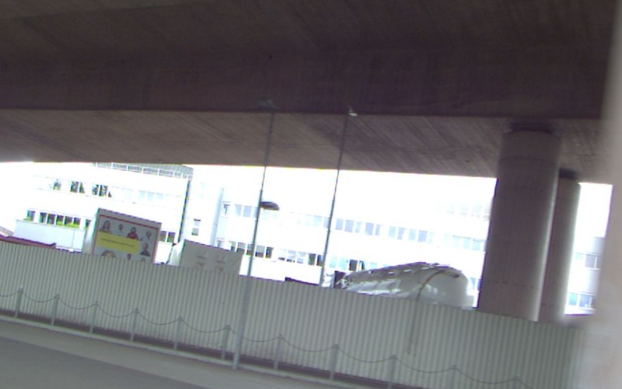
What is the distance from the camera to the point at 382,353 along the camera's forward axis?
21822 mm

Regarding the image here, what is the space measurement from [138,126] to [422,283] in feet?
55.3

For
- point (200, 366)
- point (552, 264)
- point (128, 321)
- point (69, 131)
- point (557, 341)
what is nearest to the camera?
point (200, 366)

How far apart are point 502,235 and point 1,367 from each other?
1635 centimetres

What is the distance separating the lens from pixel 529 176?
2326 centimetres

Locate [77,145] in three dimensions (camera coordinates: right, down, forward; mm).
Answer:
(-13086, -2539, 41152)

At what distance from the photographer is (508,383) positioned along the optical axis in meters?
21.2

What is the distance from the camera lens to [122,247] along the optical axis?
2848 cm

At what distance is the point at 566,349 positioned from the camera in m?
21.6

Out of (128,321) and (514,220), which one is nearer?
(514,220)

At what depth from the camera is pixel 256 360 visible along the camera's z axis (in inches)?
880

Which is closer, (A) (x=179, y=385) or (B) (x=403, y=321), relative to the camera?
(A) (x=179, y=385)

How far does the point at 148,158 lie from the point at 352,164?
13.1 metres

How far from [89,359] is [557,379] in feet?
46.0

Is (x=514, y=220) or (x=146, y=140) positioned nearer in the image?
(x=514, y=220)

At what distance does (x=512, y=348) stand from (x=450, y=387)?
7.15 ft

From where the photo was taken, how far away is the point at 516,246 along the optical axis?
22851 mm

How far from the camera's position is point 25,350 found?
14488mm

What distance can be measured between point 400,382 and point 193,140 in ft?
58.9

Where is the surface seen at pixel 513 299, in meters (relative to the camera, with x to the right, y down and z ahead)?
(6.41, 3.18, 22.51)

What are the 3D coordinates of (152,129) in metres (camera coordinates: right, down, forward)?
(-7.44, -2.84, 34.59)

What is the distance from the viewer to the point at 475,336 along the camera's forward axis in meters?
21.5

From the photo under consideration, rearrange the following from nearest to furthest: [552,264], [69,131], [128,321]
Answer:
[128,321]
[552,264]
[69,131]
